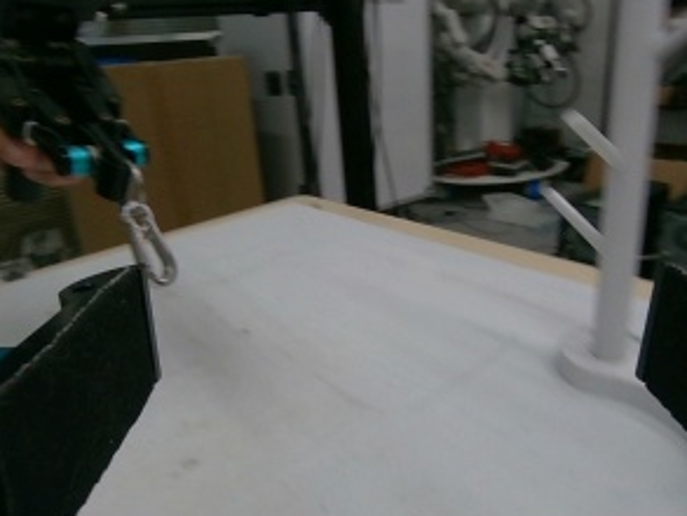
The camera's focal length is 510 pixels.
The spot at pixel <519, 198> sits 2.75 m from the camera.
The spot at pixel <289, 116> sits 2.35 m from the camera.
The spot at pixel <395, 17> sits 2.38 m from the camera.
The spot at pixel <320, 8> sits 1.38 m from the camera.
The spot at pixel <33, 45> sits 0.29 m from the camera.
